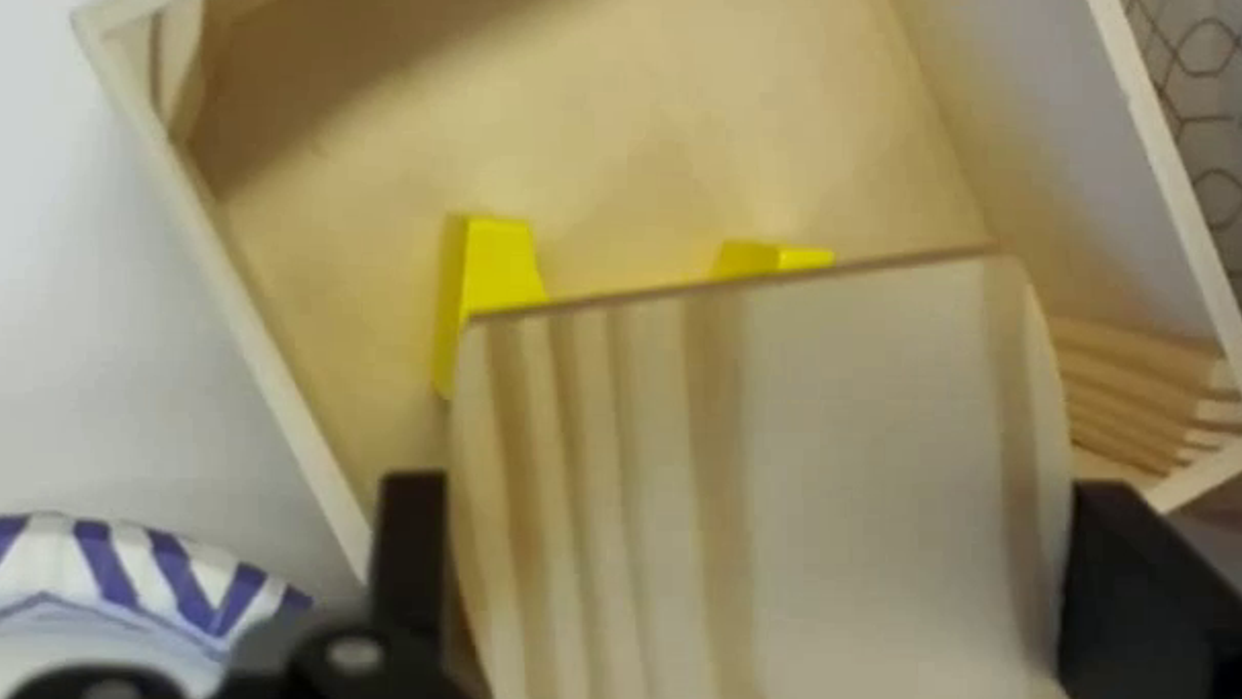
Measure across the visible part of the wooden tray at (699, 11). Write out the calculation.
Actual span ≈ 13.0 cm
Edge pixels: (284, 424), (1119, 18)
Span in the image = √((1119 - 284)² + (424 - 18)²) = 928 px
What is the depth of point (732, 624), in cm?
15.7
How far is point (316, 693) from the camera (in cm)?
11.7
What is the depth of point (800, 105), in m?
0.26
